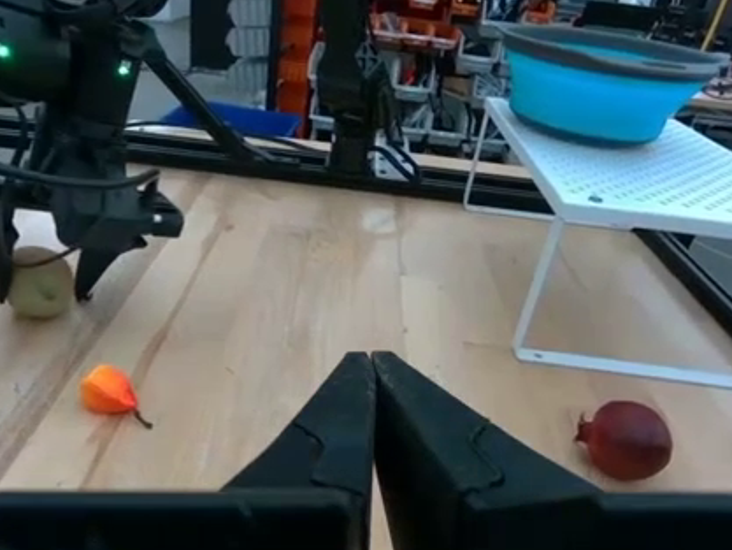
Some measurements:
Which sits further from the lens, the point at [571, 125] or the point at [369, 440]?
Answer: point at [571, 125]
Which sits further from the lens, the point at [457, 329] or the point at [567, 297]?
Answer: point at [567, 297]
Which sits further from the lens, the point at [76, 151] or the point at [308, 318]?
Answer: point at [308, 318]
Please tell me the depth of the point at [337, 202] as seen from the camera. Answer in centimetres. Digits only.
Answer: 69.7
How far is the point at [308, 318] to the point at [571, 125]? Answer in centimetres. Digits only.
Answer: 28.9
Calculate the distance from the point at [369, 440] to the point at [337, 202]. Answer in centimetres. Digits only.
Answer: 63.7
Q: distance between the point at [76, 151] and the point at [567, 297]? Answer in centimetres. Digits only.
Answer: 45.0
